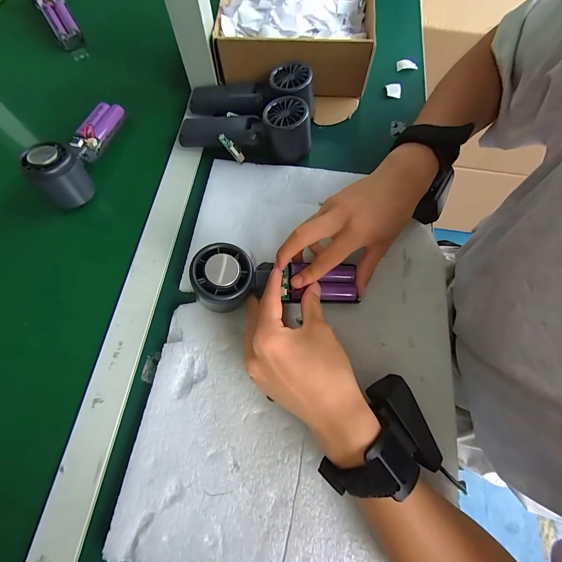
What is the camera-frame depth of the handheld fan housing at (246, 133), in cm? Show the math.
Edges: (180, 129), (311, 129)
Physical size across the view: about 16.0 cm
Apparent size = 311 - 180 = 131 px
Focal length: about 280 px
Distance = focal length * physical size / apparent size = 280 * 16.0 / 131 = 34.2 cm
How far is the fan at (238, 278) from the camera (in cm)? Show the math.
Edges: (188, 275), (356, 275)
Physical size across the view: about 16.2 cm
Apparent size = 356 - 188 = 168 px
Distance = focal length * physical size / apparent size = 280 * 16.2 / 168 = 27.0 cm
